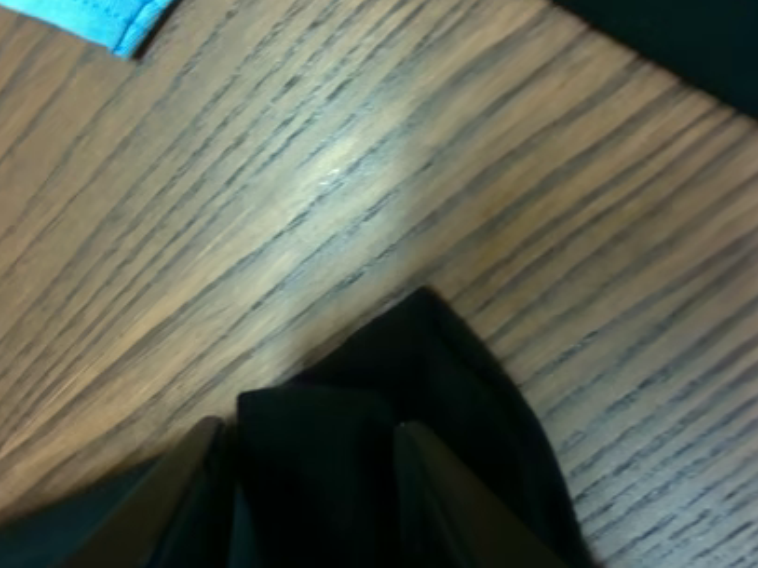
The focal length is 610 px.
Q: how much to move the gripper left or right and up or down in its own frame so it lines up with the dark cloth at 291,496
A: 4 mm left / 38 mm down.
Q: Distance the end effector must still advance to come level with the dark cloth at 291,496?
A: 25 mm.
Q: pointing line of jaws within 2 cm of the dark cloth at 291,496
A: Nope.
